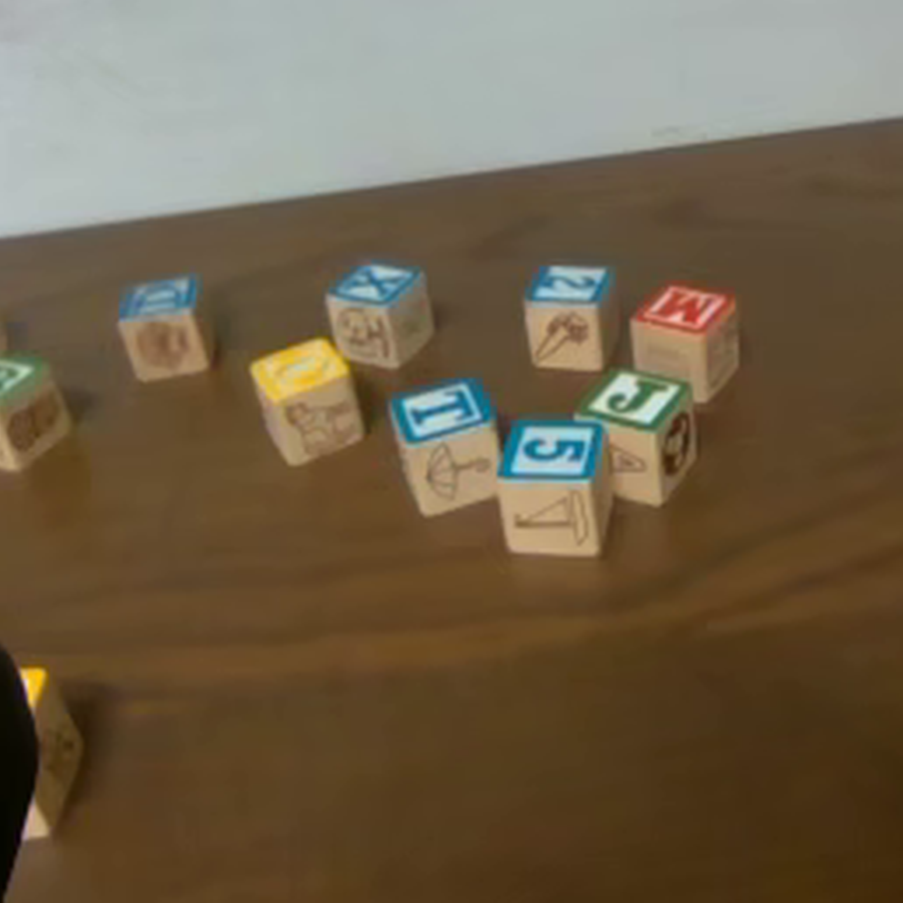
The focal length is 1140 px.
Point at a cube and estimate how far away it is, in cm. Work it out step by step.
Position in the image: (379, 299)
Endpoints: (330, 315), (432, 315)
Apparent span = 432 − 330 = 102 px
Actual span ≈ 4.0 cm
Distance = focal length × actual span ÷ apparent span = 1140 × 4.0 ÷ 102 = 44.7 cm
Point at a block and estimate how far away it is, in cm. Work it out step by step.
Position in the image: (442, 418)
Endpoints: (435, 386), (464, 504)
Apparent span = √((464 − 435)² + (504 − 386)²) = 122 px
Actual span ≈ 4.1 cm
Distance = focal length × actual span ÷ apparent span = 1140 × 4.1 ÷ 122 = 38.3 cm
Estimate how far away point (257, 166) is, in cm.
60.6
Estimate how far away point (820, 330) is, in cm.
45.3
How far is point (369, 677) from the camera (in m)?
0.321
